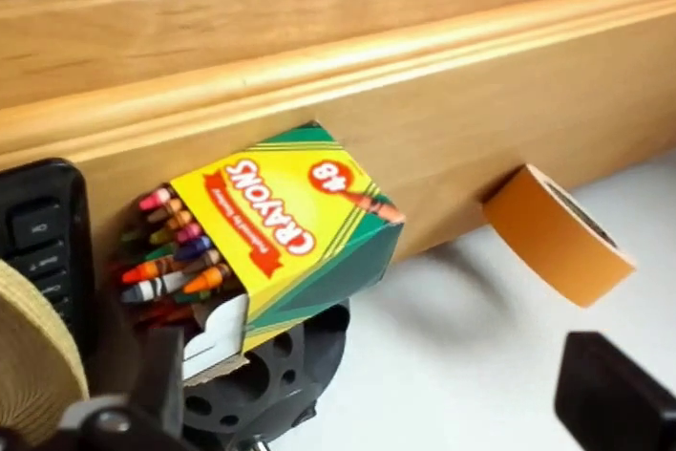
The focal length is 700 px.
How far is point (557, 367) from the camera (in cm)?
63.7
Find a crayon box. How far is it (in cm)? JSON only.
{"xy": [278, 227], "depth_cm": 32.0}
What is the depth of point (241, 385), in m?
0.391
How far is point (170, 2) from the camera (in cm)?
31.4
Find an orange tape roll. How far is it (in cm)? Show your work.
Position in the image: (560, 237)
Endpoints: (501, 181), (608, 293)
Size in the image = sqrt((608 - 501)^2 + (293 - 181)^2) = 155 px
Real size ≈ 12.1 cm
Depth = focal length * real size / size in the image = 700 * 12.1 / 155 = 54.6 cm
